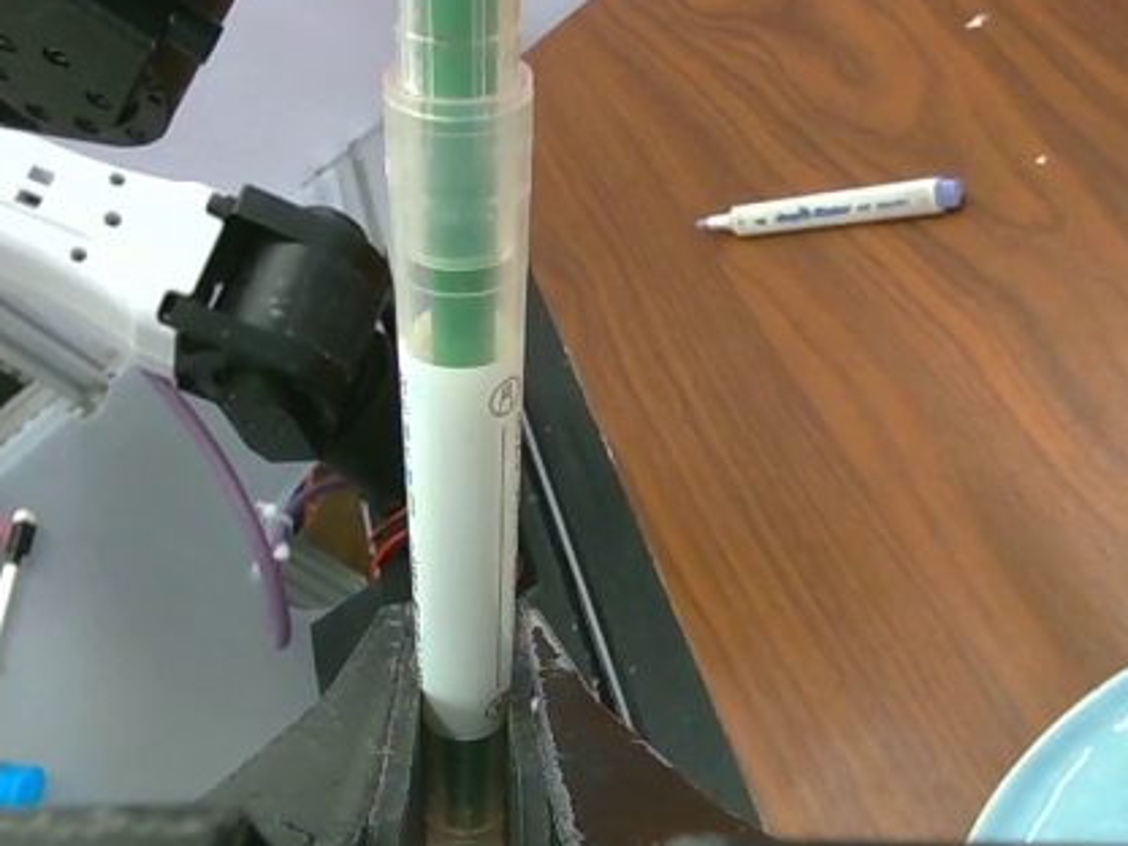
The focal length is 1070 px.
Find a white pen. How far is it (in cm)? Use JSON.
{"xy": [917, 199], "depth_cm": 40.1}
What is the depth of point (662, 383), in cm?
44.8
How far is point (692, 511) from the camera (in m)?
0.41
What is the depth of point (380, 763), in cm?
9.2
